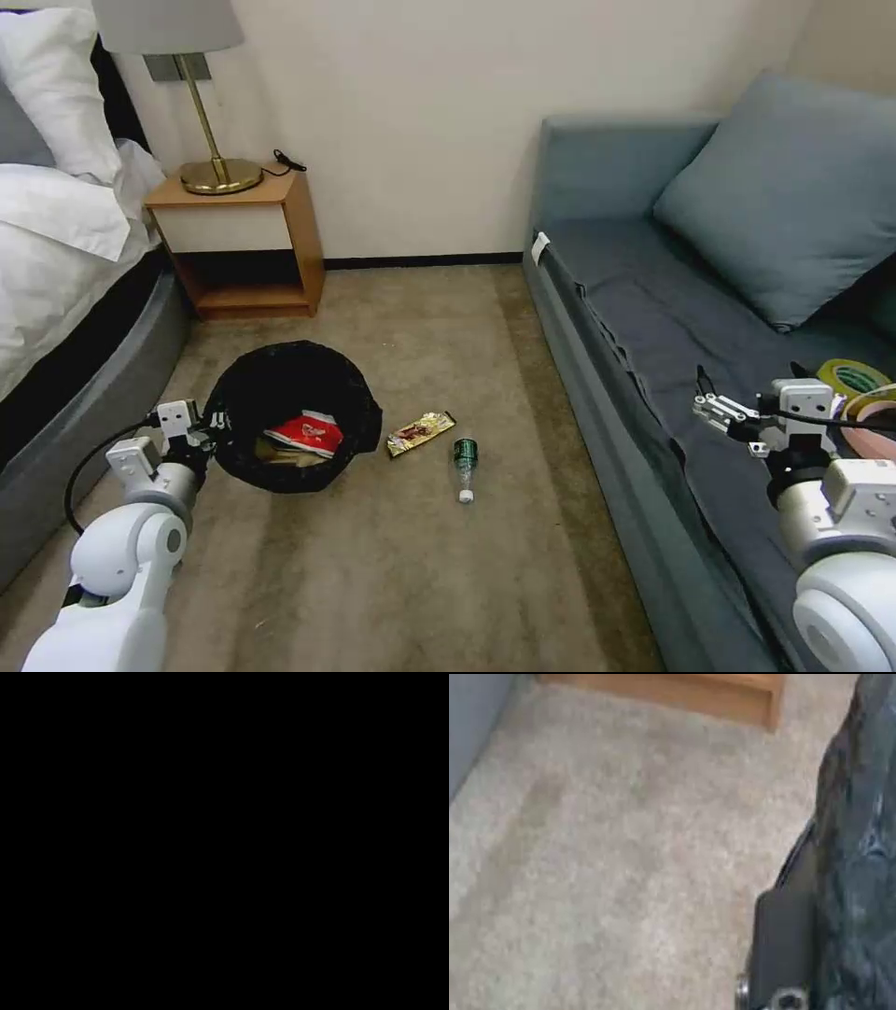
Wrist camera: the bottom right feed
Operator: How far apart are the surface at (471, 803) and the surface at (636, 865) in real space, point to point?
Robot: 22.6 centimeters
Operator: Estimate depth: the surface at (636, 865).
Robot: 70.1 centimeters
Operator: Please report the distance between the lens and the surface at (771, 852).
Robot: 72.4 centimeters
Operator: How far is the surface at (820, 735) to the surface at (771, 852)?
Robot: 26.9 centimeters
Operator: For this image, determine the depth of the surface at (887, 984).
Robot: 8.5 centimeters
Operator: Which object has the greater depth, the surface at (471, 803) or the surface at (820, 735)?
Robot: the surface at (820, 735)
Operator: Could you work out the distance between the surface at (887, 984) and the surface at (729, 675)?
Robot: 83.6 centimeters
